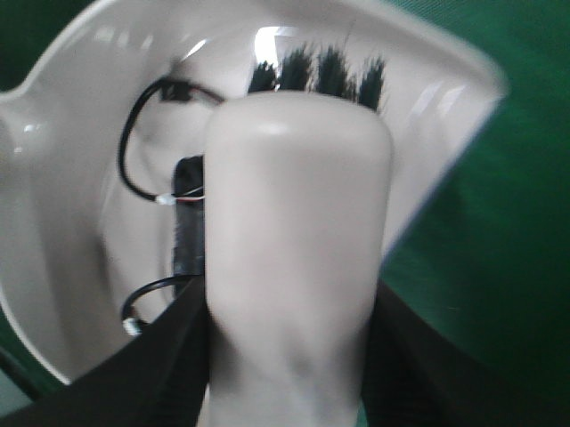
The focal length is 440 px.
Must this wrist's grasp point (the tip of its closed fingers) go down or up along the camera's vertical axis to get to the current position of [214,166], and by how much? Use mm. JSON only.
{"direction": "up", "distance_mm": 38}

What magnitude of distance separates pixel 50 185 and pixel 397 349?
19.3cm

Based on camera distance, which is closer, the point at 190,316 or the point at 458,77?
the point at 190,316

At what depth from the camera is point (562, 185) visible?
200 millimetres

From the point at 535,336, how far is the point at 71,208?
9.58 inches

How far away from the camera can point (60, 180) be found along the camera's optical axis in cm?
22.2

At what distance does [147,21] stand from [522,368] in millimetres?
239

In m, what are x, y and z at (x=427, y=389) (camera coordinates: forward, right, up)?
(0.075, 0.024, -0.032)

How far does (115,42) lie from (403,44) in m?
0.127

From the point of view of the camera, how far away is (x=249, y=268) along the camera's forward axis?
0.312 ft

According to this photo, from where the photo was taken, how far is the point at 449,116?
204 millimetres

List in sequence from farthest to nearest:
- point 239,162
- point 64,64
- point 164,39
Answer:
point 164,39 > point 64,64 > point 239,162

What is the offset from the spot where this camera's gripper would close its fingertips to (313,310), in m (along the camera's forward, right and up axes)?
(-0.025, 0.006, 0.006)

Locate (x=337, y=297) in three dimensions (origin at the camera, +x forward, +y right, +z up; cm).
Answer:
(9.6, 1.2, -2.1)

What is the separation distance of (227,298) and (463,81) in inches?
6.11

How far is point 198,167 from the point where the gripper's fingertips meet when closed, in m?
0.114

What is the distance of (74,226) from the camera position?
24.0cm

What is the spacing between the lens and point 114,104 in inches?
8.68

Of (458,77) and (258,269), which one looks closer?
(258,269)

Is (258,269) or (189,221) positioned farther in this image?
(189,221)

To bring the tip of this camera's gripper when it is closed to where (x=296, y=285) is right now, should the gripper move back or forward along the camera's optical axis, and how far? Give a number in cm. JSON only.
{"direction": "back", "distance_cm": 2.7}

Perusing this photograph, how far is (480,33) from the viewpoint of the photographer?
0.198 m

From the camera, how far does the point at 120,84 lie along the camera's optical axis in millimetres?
212

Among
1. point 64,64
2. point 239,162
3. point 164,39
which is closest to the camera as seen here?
point 239,162

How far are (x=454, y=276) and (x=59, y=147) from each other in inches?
7.92

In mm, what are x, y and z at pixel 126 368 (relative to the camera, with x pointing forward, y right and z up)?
(80, -28, -30)

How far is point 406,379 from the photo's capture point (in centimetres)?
8.5
